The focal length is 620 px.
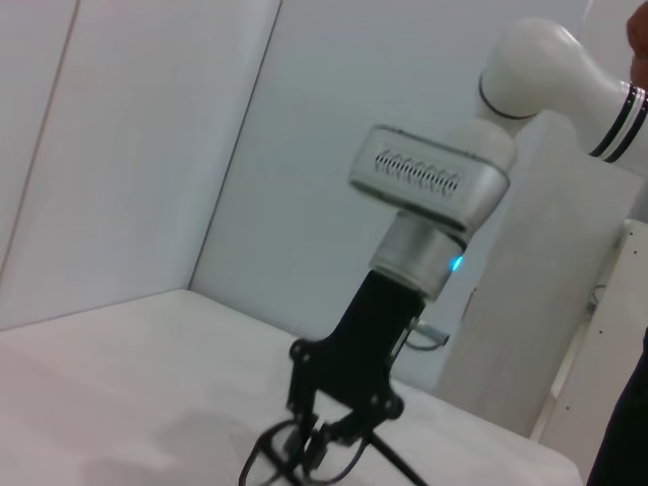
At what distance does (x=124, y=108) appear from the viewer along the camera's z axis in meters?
0.645

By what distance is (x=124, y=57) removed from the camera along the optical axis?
61.7 cm

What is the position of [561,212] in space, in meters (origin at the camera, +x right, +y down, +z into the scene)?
(0.715, -0.099, 1.819)

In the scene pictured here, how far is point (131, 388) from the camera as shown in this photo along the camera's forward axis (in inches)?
22.47

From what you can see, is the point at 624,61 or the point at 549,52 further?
the point at 624,61

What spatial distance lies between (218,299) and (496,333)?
108.1 centimetres

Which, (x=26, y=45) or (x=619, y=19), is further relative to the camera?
(x=619, y=19)

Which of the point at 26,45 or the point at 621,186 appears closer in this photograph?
the point at 26,45

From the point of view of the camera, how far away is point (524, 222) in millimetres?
1807

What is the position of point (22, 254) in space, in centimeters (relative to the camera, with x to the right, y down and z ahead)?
(-27.5, 0.8, 58.2)

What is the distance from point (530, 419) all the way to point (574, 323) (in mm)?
313

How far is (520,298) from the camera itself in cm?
178.4

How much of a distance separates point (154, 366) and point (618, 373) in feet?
4.968

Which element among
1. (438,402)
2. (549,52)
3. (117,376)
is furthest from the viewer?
(438,402)

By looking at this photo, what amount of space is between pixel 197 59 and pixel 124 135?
0.151 metres

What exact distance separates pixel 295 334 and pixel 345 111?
33.2 cm

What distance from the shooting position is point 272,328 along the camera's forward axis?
2.953 feet

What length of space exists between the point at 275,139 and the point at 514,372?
1.211 metres

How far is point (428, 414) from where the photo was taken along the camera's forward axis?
776 millimetres

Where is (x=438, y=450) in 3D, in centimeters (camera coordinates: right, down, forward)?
(13.3, 22.3, 67.9)

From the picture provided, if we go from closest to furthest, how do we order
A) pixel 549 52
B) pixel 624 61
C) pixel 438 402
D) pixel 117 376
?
pixel 549 52 → pixel 117 376 → pixel 438 402 → pixel 624 61

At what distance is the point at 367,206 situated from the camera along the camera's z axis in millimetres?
877

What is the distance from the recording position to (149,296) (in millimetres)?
845
